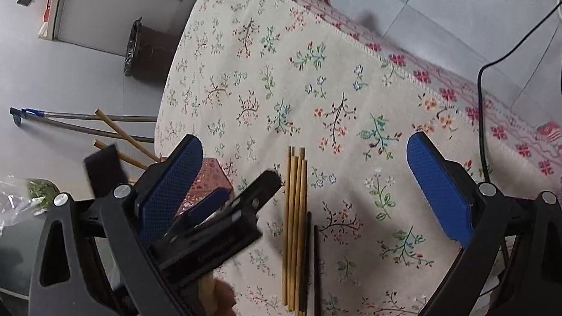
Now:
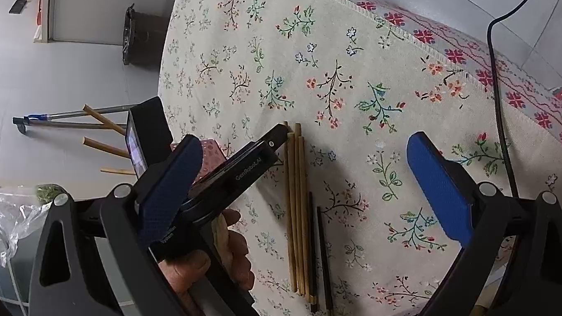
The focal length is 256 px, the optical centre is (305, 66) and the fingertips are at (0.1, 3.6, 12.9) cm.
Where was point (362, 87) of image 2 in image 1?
[364, 118]
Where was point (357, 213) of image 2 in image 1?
[352, 231]
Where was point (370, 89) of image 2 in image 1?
[372, 120]
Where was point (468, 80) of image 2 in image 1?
[458, 115]
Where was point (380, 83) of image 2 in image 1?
[381, 115]
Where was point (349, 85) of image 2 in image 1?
[353, 116]
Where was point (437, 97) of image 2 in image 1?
[430, 129]
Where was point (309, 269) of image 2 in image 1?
[300, 285]
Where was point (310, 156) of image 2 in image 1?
[312, 179]
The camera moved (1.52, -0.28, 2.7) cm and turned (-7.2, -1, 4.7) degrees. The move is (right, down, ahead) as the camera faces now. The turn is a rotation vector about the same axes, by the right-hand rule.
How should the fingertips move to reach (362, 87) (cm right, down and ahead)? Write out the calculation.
In image 1: (364, 118)
Lens distortion: small
Corrected for the turn = (364, 118) rotated by (7.2, 1, -4.7) degrees = (370, 80)
Disparity in x = 370 - 362 = 8 px, too small to triangulate
Depth ≈ 20.6 cm
Right of the camera = (x - centre x) · depth / focal length = (362 - 305) · 20.6 / 256 = 4.6 cm
Down from the camera = (y - centre y) · depth / focal length = (87 - 66) · 20.6 / 256 = 1.7 cm
Offset = (right, down, depth) - fingertips = (4.6, 1.7, 20.6) - (0.1, 3.6, 12.9) = (4.5, -1.9, 7.7) cm
If I closed now, would that point be between the fingertips? no
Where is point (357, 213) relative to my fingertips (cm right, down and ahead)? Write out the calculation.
In image 1: (352, 231)
Lens distortion: too large to triangulate
Depth ≈ 20.2 cm
Right of the camera ≈ 4.7 cm
Down from the camera ≈ 13.4 cm
Offset = (right, down, depth) - fingertips = (4.7, 13.4, 20.2) - (0.1, 3.6, 12.9) = (4.6, 9.8, 7.3) cm
If I closed now, would that point be between the fingertips? no
